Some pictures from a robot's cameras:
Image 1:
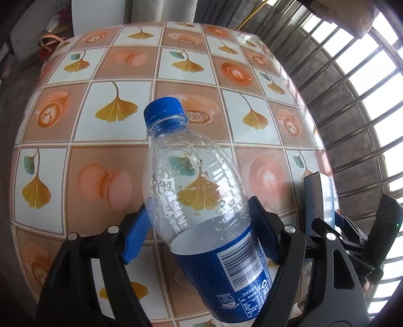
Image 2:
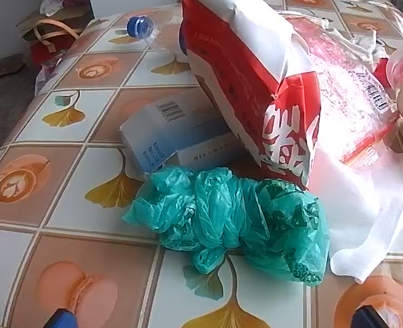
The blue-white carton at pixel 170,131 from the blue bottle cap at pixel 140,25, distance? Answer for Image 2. 24.1 cm
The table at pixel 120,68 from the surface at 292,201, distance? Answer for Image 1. 32.0 cm
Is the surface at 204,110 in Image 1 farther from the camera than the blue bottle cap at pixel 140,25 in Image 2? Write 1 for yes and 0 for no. 0
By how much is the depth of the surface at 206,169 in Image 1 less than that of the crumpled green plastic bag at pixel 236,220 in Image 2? 10.1 cm
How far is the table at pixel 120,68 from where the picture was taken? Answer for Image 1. 17.9 cm
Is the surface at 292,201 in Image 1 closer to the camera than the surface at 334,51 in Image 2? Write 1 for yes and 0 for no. 1
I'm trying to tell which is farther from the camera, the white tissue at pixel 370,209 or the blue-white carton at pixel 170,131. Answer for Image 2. the blue-white carton
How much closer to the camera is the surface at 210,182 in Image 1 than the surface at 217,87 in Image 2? 14.2 cm
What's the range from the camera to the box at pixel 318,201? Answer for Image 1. 16.8 cm
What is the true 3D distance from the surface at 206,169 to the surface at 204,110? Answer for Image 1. 13.3 cm
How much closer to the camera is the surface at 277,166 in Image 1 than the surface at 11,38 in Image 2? 163.1 cm
